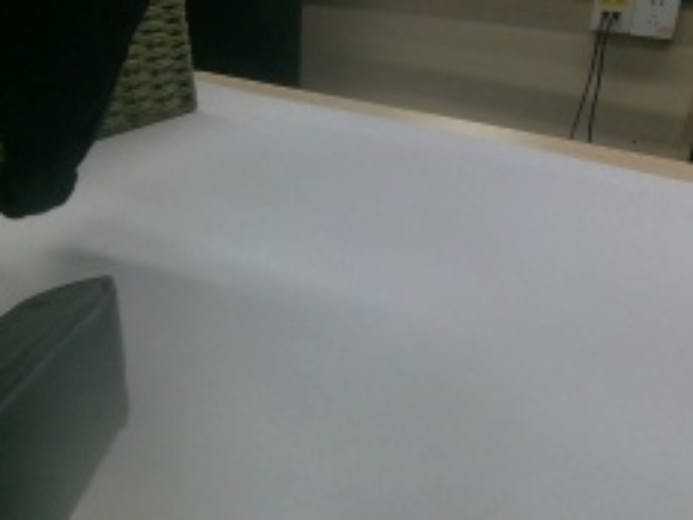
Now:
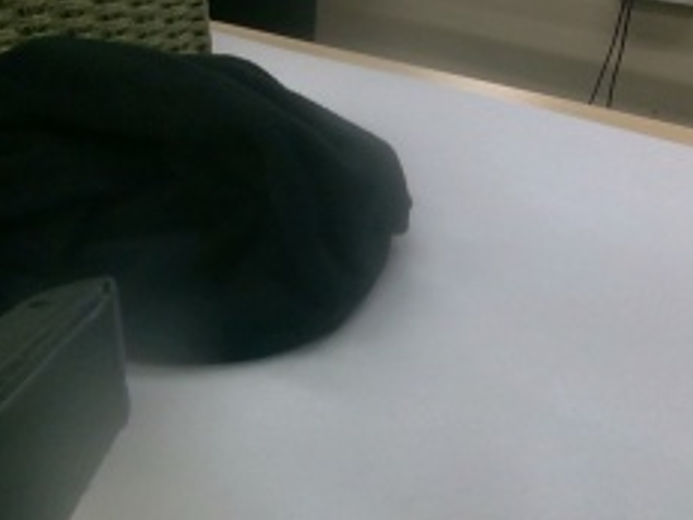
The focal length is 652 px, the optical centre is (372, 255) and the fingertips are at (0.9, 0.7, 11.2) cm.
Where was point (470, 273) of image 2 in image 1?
[460, 299]
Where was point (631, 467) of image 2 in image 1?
[624, 478]
